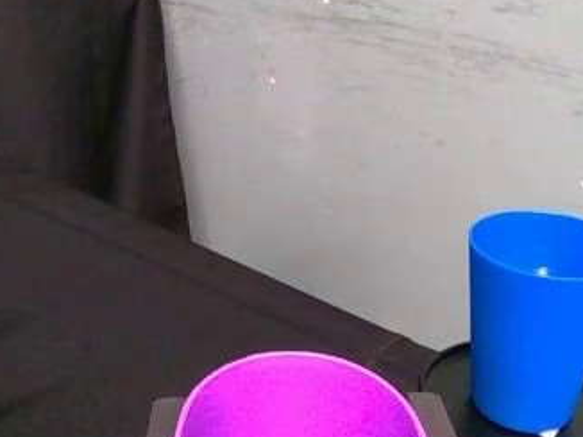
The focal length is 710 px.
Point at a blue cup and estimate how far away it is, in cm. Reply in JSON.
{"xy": [539, 289], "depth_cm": 26.6}
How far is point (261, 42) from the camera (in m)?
0.910
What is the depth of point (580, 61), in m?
0.633
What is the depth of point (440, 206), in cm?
79.1
